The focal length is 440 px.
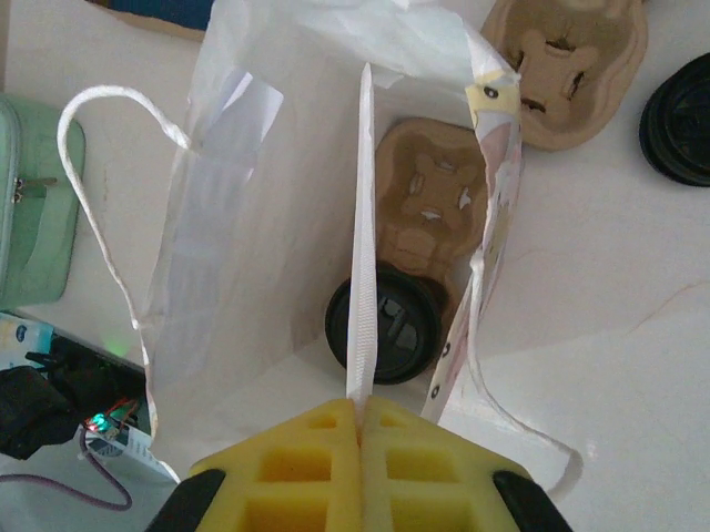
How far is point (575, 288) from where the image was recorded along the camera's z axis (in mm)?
372

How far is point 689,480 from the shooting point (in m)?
0.36

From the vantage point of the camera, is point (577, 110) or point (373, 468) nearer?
point (373, 468)

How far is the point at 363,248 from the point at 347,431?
5.4cm

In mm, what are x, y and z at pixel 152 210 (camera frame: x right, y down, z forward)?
(-237, -66, 514)

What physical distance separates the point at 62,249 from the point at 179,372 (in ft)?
1.44

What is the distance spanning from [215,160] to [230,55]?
0.04 metres

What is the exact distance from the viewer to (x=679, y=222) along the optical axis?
0.34m

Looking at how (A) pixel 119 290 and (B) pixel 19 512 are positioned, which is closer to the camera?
(A) pixel 119 290

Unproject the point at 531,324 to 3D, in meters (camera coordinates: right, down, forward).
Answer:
(0.159, 0.052, 0.386)

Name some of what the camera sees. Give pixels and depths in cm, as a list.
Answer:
- ribbed white paper handle (361,244): 12.0 cm
- carrier (427,200): 39.2 cm
- bag (244,166): 21.4 cm
- coffee (388,333): 32.1 cm

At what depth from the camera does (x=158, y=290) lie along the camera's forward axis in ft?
0.62

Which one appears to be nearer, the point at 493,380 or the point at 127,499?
the point at 493,380

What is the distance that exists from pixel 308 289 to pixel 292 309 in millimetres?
27

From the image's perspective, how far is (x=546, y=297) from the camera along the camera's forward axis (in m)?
0.38

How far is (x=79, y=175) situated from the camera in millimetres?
540

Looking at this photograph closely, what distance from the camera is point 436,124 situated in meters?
0.35

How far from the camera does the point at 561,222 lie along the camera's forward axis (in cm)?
37.0
